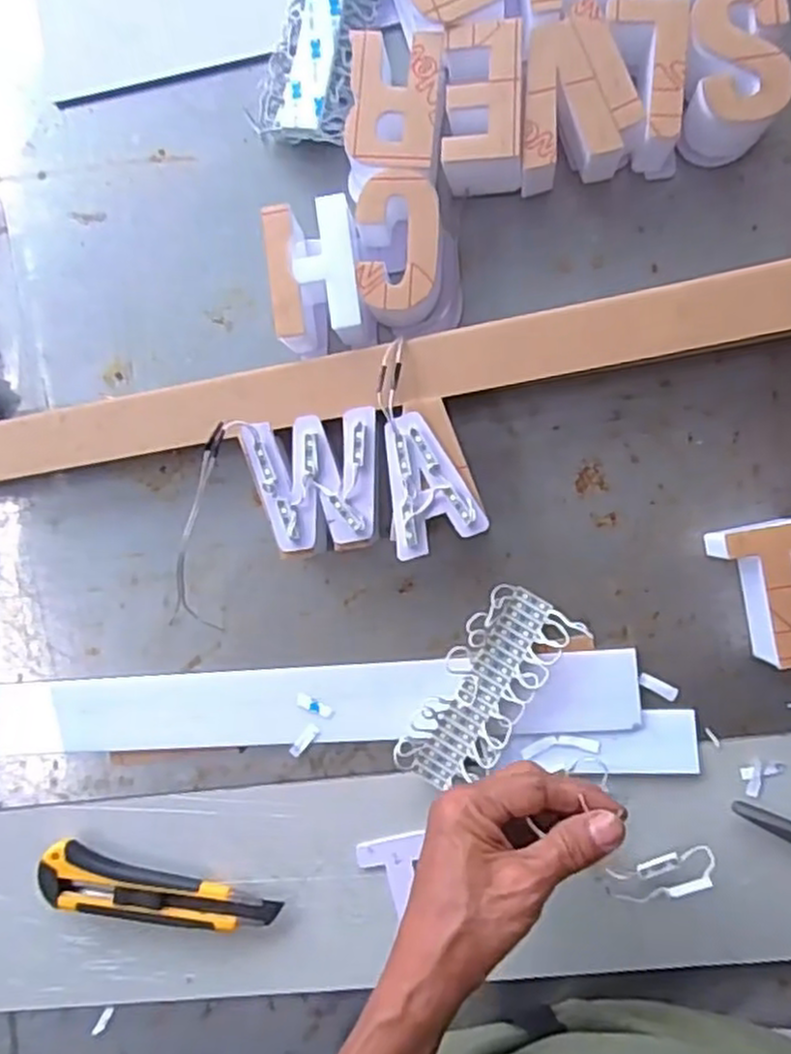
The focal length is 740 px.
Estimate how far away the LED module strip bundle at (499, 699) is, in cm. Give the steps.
Endpoints: (547, 601), (421, 778)
Real size ~ 14.0 cm
Apparent size = sqrt((547 - 421)**2 + (778 - 601)**2) = 217 px
Distance = focal length * real size / apparent size = 740 * 14.0 / 217 = 47.7 cm
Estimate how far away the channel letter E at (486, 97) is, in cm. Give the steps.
Endpoints: (482, 22), (481, 196)
Real size ~ 11.0 cm
Apparent size = sqrt((482 - 481)**2 + (196 - 22)**2) = 174 px
Distance = focal length * real size / apparent size = 740 * 11.0 / 174 = 46.8 cm
